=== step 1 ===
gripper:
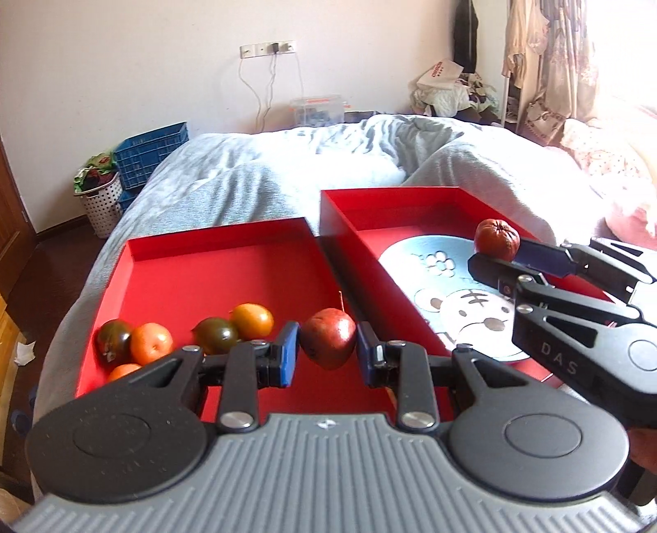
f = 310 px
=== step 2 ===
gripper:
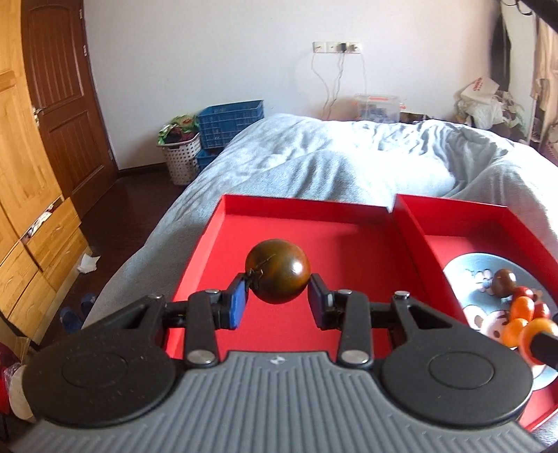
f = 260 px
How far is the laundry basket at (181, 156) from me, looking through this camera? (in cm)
173.7 centimeters.
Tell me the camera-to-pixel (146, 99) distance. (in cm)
186.5 centimeters.
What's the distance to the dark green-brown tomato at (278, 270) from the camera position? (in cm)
13.5 centimeters.
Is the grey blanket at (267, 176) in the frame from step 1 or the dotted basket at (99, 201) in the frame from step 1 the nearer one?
The grey blanket.
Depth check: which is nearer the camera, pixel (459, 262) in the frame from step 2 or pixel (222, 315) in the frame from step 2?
Pixel (222, 315) in the frame from step 2.
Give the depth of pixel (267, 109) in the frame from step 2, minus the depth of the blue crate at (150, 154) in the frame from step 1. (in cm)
39.3 centimeters.
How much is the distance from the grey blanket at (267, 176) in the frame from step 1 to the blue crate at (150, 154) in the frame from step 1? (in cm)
148.9 centimeters.
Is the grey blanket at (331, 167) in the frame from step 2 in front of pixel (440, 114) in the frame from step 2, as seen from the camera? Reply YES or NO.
YES.
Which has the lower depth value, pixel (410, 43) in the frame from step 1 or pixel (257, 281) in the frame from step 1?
Pixel (257, 281) in the frame from step 1.
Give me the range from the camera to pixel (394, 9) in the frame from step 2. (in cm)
133.7 centimeters.
